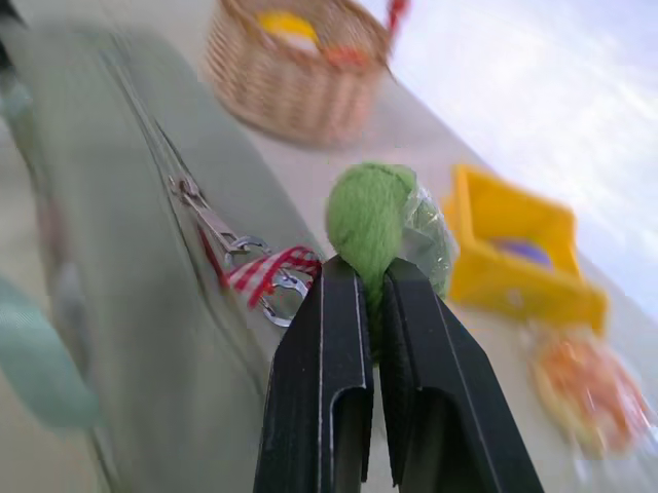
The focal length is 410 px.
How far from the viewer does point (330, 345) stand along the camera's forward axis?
0.208 feet

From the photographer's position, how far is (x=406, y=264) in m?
0.082

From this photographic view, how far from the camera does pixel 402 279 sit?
0.077 m

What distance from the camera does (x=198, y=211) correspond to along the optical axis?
13.5 centimetres

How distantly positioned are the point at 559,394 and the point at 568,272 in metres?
0.140

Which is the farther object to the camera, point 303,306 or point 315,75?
point 315,75

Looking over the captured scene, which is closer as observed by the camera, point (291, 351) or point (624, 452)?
point (291, 351)

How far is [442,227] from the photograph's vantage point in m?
0.119

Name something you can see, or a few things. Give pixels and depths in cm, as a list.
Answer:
- green plush keychain [370,216]: 8.6 cm

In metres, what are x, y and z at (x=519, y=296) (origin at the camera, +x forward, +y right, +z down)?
(0.361, 0.175, 0.045)

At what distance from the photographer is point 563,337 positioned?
346mm

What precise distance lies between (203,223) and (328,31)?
42.9cm

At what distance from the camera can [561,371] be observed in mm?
317

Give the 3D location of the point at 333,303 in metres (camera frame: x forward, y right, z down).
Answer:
(0.071, 0.002, 0.010)

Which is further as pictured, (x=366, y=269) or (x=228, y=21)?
(x=228, y=21)

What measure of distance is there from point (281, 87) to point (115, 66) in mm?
221

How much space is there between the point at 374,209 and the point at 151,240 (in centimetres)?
7.6

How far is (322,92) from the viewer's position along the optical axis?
0.402 m
